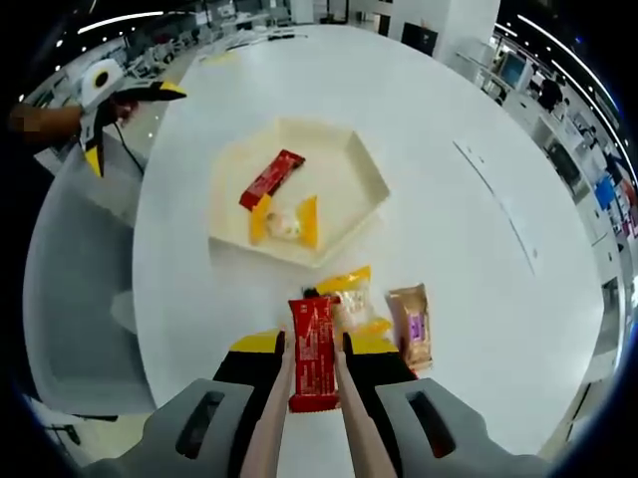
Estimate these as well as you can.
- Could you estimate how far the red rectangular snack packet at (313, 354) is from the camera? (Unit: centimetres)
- 11.7 cm
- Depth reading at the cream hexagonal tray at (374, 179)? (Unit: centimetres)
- 23.4 cm
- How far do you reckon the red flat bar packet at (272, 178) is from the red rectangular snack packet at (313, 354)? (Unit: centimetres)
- 19.5 cm
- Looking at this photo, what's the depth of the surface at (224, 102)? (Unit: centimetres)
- 36.8 cm
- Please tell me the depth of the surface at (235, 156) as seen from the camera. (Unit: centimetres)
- 25.6 cm
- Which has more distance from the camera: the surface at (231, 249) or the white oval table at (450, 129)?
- The white oval table at (450, 129)
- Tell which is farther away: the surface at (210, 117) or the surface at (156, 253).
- The surface at (210, 117)
